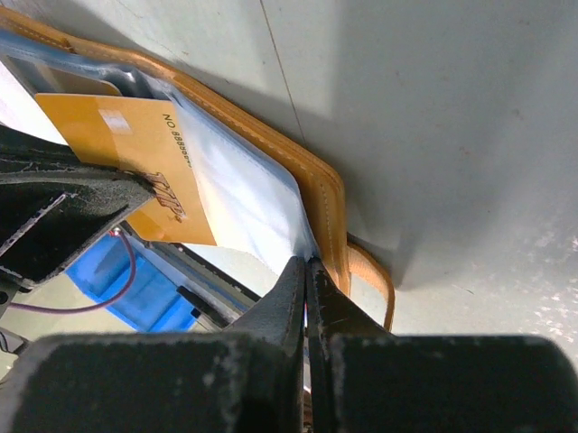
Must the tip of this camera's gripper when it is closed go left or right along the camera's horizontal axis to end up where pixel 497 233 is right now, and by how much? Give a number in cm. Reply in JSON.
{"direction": "right", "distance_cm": 3.4}

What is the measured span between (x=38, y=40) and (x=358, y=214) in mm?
121

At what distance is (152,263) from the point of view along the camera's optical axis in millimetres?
754

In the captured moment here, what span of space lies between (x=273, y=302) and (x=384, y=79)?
2.32 inches

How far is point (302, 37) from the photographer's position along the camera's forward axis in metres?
0.069

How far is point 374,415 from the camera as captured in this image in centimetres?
3.0

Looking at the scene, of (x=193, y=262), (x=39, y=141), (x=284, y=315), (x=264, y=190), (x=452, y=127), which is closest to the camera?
(x=452, y=127)

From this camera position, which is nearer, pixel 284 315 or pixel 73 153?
pixel 284 315

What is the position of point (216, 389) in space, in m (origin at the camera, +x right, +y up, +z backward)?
(-0.006, -0.014, -0.032)

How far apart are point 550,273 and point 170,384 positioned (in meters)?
0.075

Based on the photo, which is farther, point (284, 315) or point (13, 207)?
point (13, 207)

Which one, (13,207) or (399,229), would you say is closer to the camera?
(399,229)

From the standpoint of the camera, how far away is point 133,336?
1.41 inches

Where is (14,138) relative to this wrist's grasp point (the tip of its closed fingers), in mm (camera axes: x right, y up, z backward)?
(-117, 49, -11)

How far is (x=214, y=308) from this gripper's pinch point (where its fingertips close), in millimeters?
473

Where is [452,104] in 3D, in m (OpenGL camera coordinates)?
(0.026, 0.018, -0.060)

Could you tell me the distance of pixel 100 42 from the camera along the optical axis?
0.410 feet

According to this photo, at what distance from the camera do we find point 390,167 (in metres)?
0.081

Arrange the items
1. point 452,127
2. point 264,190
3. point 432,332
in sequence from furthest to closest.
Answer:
point 432,332 > point 264,190 > point 452,127

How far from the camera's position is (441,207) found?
8.1 cm

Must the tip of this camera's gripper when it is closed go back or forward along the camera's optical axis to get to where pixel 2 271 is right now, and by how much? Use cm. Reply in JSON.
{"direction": "forward", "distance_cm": 2.8}

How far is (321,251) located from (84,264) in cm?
74.6

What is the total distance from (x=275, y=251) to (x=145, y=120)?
6.2 centimetres

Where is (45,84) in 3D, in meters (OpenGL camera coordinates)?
(-0.086, 0.047, -0.140)

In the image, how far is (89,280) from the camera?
0.724 m

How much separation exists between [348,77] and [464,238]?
0.142 ft

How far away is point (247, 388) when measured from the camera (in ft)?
0.106
